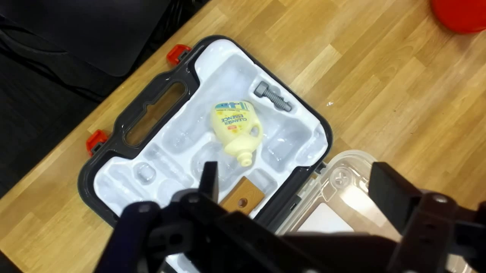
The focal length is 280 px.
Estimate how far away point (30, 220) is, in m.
0.37
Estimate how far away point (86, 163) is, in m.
0.34
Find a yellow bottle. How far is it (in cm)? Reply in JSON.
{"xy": [237, 130], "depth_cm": 32.6}
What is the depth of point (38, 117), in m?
1.12
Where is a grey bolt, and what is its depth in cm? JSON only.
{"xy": [272, 97], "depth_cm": 36.9}
